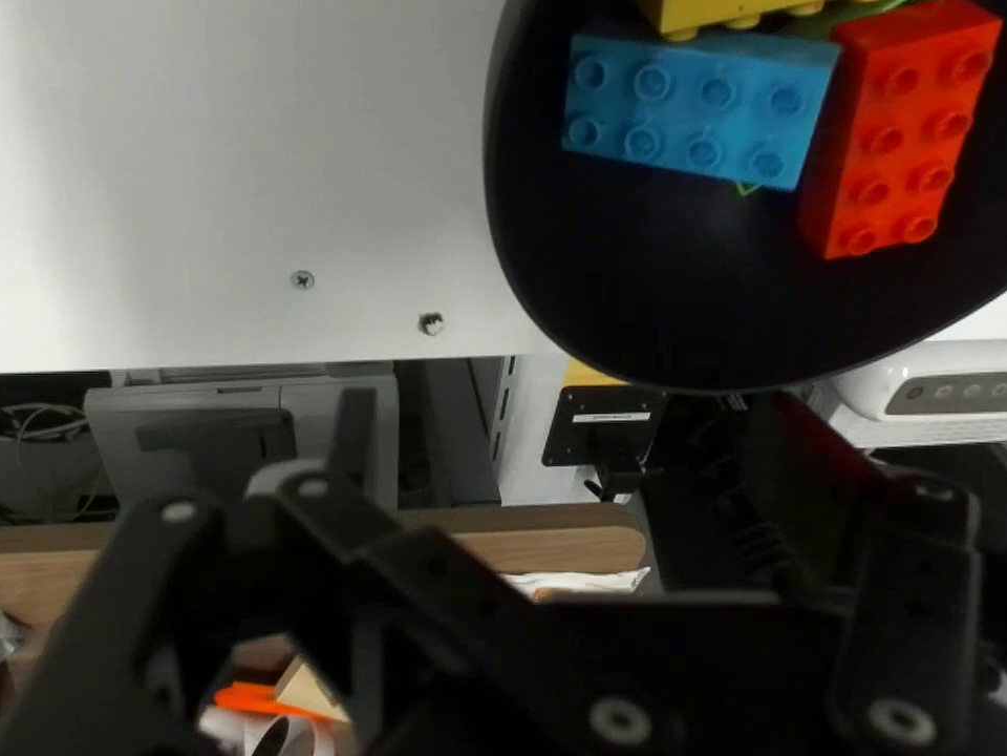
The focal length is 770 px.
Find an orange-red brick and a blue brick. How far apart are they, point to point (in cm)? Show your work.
Orange-red brick: at (918, 50), depth ≈ 18.9 cm
Blue brick: at (699, 106), depth ≈ 20.4 cm
Difference across the image ≈ 4.9 cm
Depth difference = 20.4 − 18.9 = 1.5 cm
Distance = √(difference across the image² + depth difference²) = √(4.9² + 1.5²) = 5.1 cm
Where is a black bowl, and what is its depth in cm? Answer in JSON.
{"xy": [666, 274], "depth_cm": 24.3}
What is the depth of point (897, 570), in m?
0.09
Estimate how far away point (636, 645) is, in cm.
8.7
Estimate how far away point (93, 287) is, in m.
0.26
